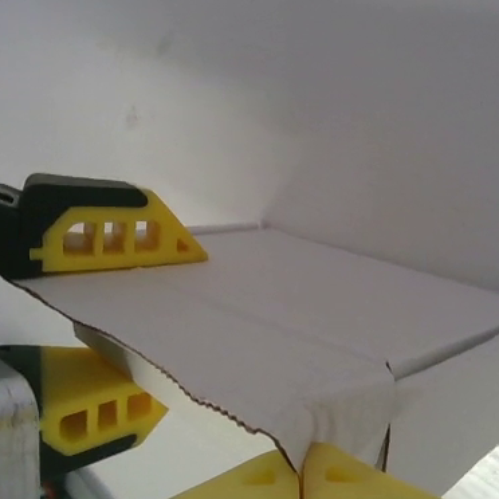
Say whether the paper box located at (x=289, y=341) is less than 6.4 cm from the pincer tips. yes
